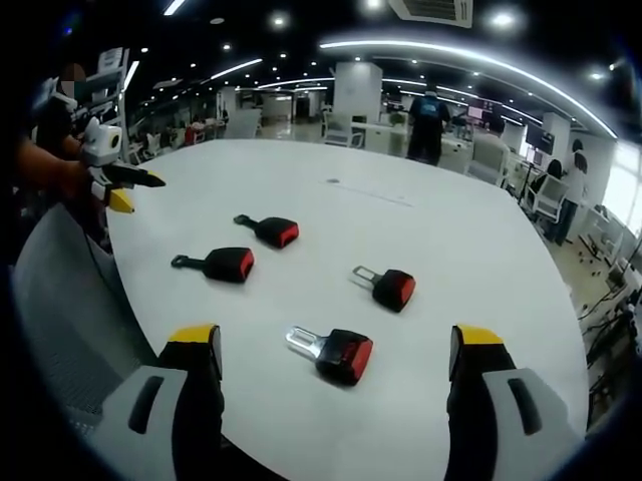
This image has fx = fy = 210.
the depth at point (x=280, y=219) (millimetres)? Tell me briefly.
Measured from the camera, point (x=280, y=219) is 399 millimetres away.
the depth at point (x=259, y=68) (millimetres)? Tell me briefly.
Measured from the camera, point (x=259, y=68) is 4751 millimetres away.
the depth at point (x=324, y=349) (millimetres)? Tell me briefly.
Measured from the camera, point (x=324, y=349) is 196 millimetres away.
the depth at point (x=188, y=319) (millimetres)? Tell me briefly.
Measured from the camera, point (x=188, y=319) is 229 millimetres away.
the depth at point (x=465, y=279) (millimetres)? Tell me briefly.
Measured from the camera, point (x=465, y=279) is 318 millimetres away.
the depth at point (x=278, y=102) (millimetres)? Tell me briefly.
Measured from the camera, point (x=278, y=102) is 5261 millimetres away.
